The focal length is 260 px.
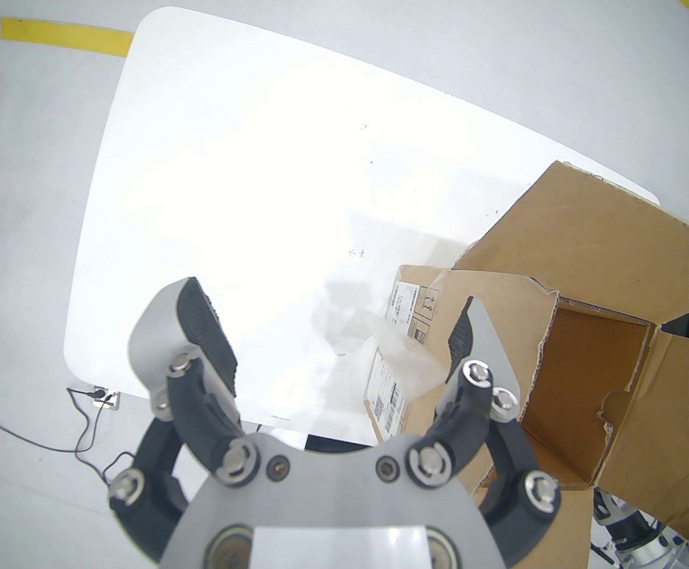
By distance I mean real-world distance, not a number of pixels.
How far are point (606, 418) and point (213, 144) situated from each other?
67.0cm

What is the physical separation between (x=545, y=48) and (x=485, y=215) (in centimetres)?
130.3

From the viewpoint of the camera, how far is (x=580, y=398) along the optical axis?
1.169ft

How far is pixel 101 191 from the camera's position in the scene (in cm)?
35.8

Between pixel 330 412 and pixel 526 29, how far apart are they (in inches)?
65.96

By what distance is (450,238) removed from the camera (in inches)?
16.41

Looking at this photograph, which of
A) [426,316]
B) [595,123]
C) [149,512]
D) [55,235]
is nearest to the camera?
[149,512]

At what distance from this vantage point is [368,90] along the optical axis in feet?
1.25

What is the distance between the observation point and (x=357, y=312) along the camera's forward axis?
1.362 ft

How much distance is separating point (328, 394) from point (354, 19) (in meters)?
1.30

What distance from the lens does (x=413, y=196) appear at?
1.324 feet

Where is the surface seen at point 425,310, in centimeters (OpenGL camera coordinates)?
(9.2, -2.4, -25.9)

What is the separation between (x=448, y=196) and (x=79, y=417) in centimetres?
149.2

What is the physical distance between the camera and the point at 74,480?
38.44 inches

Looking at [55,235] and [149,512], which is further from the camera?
[55,235]

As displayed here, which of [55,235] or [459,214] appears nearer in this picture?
[459,214]

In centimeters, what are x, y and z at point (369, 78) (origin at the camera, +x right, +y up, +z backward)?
(5.3, 31.5, -37.8)

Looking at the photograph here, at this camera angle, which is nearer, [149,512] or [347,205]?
[149,512]

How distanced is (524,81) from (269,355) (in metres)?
1.48

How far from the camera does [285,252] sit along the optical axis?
39.4cm

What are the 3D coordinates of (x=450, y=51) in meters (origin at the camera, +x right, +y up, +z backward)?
(0.467, 0.946, -0.971)

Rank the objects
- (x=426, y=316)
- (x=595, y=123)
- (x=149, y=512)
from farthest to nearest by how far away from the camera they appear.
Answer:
(x=595, y=123) → (x=426, y=316) → (x=149, y=512)

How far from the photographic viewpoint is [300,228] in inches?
15.43
